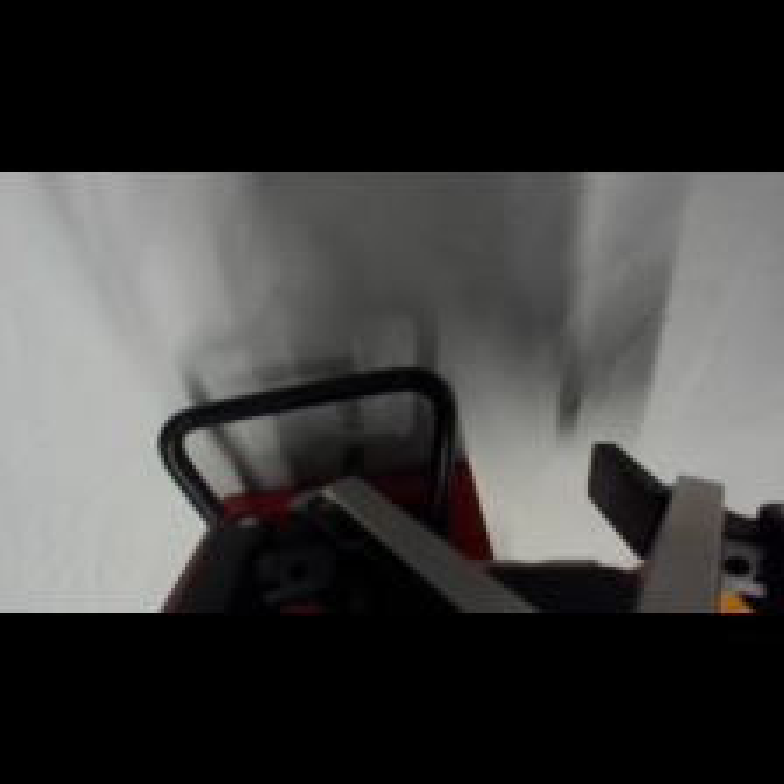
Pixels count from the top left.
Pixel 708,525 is 8.8 centimeters above the table.
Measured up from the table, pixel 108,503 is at 0.0 centimeters.
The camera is 15.2 centimeters above the table.
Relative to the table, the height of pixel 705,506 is 8.1 centimeters.
